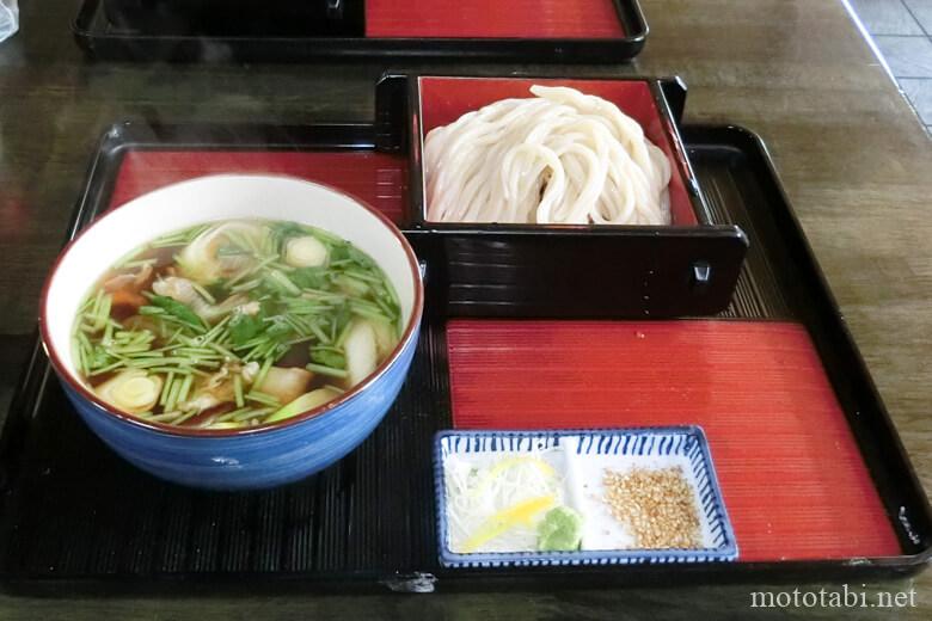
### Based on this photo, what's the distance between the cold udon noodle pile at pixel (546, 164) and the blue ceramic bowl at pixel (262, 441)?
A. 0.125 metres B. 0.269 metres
B

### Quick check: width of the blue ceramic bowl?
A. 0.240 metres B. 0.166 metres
B

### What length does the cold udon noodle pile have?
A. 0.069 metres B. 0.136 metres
B

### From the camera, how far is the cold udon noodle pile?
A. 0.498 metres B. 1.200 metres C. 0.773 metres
C

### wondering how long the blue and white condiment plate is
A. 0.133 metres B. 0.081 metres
A

